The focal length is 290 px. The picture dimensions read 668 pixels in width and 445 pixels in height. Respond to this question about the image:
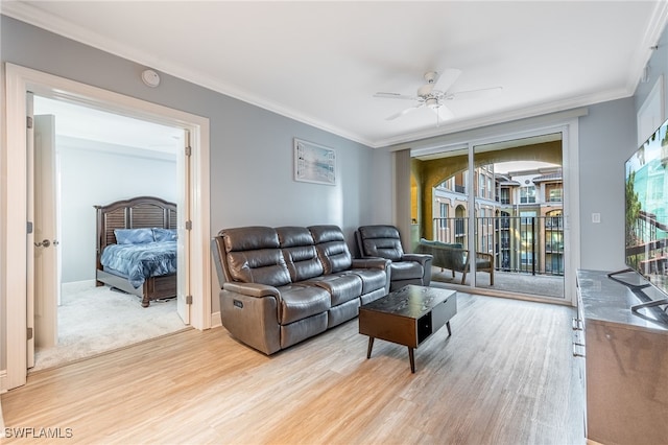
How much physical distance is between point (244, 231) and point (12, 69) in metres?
1.98

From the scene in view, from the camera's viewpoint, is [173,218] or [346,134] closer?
[346,134]

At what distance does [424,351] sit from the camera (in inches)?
96.8

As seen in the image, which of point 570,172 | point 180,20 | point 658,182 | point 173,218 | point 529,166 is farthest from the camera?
point 173,218

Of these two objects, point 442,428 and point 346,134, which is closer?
point 442,428

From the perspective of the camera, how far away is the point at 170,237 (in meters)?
5.55

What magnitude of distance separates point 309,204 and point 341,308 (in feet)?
5.76

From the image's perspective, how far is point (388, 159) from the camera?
209 inches

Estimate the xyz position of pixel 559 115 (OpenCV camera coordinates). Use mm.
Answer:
(2768, -1311, 3572)

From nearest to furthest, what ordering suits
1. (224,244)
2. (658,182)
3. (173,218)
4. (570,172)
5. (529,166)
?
(658,182), (224,244), (570,172), (529,166), (173,218)

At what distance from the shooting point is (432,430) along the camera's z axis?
1.53 metres

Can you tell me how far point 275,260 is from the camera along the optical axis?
10.2ft

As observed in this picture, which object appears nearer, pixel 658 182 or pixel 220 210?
pixel 658 182

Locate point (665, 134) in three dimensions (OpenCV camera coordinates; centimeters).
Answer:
(154, -41, 136)

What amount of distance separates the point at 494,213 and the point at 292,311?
382cm

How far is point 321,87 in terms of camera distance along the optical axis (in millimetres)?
3193

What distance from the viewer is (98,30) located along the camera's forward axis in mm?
2213

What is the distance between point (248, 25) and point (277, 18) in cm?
24

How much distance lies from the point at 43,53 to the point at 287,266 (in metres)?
2.56

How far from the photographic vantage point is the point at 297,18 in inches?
82.0

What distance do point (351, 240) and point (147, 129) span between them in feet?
11.7

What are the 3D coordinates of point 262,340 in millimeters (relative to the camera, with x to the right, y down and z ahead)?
(-571, 937, 2328)

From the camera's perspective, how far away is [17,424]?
159cm
